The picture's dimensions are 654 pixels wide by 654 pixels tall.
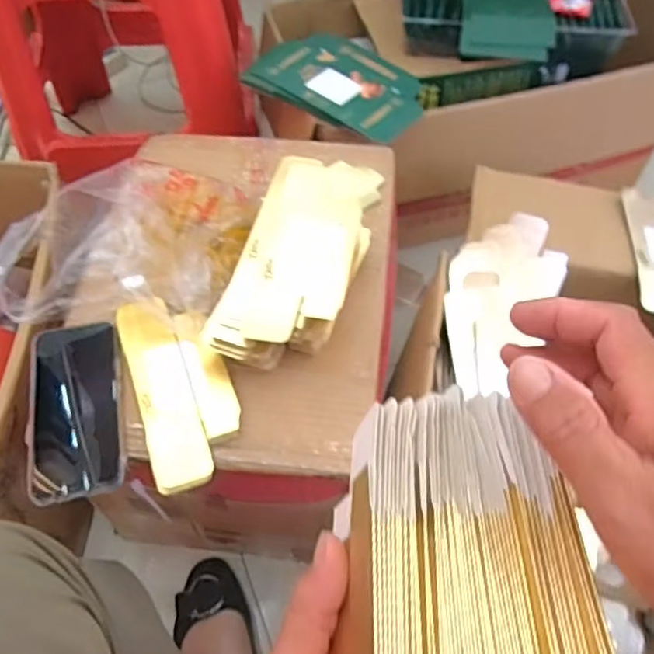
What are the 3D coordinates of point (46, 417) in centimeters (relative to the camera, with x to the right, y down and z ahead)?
(-28.2, 9.1, 62.5)

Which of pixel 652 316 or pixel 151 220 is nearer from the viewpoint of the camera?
pixel 151 220

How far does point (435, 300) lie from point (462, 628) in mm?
469

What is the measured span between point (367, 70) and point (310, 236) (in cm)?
36.5

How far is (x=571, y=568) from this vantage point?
25.4 cm

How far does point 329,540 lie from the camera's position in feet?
0.91

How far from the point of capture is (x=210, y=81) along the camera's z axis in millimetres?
878

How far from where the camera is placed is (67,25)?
107.6 cm

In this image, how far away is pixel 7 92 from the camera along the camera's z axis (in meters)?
0.83

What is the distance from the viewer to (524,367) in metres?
0.25

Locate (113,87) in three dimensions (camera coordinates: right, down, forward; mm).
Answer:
(-428, -482, 1247)

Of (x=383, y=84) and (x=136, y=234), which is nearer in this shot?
(x=136, y=234)

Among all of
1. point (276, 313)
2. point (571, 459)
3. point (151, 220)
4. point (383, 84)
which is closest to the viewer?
point (571, 459)

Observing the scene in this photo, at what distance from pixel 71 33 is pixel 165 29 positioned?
1.316 ft

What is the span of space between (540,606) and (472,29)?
0.75 metres

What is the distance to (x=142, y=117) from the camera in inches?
49.03

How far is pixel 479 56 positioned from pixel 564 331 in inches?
26.35

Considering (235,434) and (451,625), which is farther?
(235,434)

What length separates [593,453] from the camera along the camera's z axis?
225mm

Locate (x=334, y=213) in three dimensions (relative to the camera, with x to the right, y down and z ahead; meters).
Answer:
(0.007, -0.106, 0.580)

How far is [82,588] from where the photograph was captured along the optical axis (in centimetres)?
38.1

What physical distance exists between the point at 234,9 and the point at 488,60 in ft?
1.50

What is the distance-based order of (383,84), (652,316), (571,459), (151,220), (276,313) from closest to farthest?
1. (571,459)
2. (276,313)
3. (151,220)
4. (652,316)
5. (383,84)
